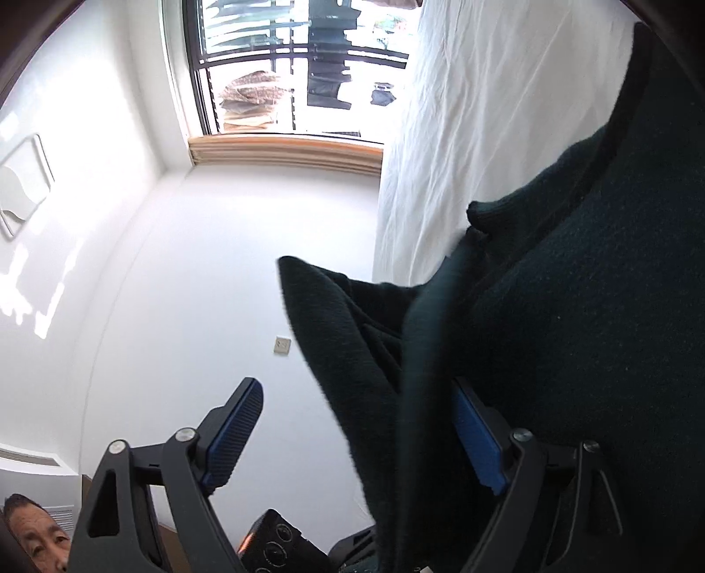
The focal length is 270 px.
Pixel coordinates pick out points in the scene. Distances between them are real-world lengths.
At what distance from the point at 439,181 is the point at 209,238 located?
75.53 inches

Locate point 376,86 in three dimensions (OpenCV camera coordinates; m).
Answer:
(0.285, -2.701, 2.501)

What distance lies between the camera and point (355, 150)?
205.4cm

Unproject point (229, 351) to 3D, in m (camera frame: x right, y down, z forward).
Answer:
(-0.727, 0.264, 1.447)

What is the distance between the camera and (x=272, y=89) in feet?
6.673

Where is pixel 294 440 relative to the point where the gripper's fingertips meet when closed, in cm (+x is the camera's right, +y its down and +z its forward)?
(-30.9, 66.8, 113.9)

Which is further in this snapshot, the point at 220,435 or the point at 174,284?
the point at 174,284

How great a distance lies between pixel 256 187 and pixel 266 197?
17.7cm

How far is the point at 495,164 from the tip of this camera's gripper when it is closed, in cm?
21.0

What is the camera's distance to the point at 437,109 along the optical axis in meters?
0.366

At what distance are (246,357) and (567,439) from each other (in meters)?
1.559

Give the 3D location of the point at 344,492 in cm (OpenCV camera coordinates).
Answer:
(-4.9, 96.8, 116.5)

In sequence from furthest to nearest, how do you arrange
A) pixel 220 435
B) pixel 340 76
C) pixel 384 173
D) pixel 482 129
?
pixel 340 76 → pixel 384 173 → pixel 482 129 → pixel 220 435

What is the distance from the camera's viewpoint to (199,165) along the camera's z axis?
7.152 ft

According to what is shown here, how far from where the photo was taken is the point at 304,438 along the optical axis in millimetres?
1282

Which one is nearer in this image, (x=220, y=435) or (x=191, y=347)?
(x=220, y=435)

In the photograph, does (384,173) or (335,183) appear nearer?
(384,173)

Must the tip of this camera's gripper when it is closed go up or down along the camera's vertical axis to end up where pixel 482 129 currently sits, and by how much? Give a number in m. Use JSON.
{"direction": "up", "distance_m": 0.218}

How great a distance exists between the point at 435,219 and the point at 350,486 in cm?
135.8

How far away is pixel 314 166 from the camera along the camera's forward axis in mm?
2210

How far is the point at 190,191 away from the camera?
2006mm

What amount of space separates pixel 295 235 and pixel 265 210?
1.244ft

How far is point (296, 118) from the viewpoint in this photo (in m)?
2.898

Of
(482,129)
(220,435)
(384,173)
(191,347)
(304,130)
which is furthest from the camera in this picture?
(304,130)

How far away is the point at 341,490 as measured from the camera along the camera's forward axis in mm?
1167

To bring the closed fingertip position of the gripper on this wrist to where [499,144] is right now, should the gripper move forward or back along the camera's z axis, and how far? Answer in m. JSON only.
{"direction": "forward", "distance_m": 0.053}

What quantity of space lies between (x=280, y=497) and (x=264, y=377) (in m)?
0.675
